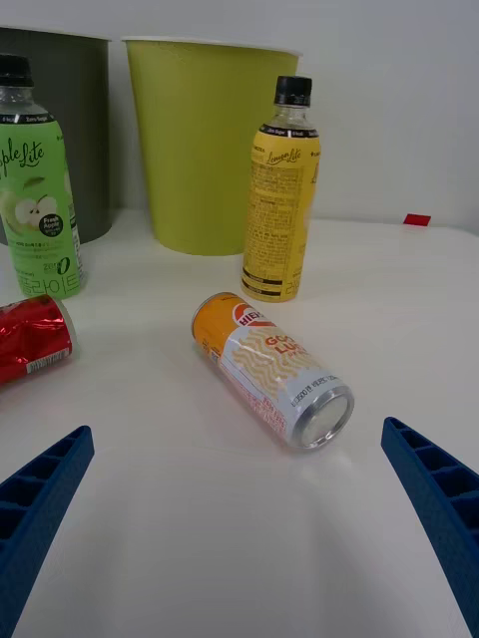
Query: From where this photo was taken, how far away is the orange can at pixel [271, 369]?
Options: 17cm | 25cm | 11cm
Result: 25cm
Query: Compute the depth of point [52, 99] in camera coordinates.
Options: 26cm | 16cm | 10cm | 41cm
Result: 41cm
Query: Could you tell me how far apart the orange can at pixel [271, 369] and point [168, 28] really are?
Options: 33cm | 50cm
Result: 50cm
Query: Compared to point [143, 551], how much farther from the lens is point [168, 28]?
Options: 15cm | 31cm
Result: 31cm
Query: please estimate depth for point [325, 623]
Options: 18cm | 11cm
Result: 18cm
Query: Is point [409, 215] less than 90cm away from where the picture was taken?
Options: Yes | No
Result: Yes
Query: Tell me the distance from the camera to point [175, 400].
Options: 16cm | 29cm | 5cm | 9cm
Result: 29cm
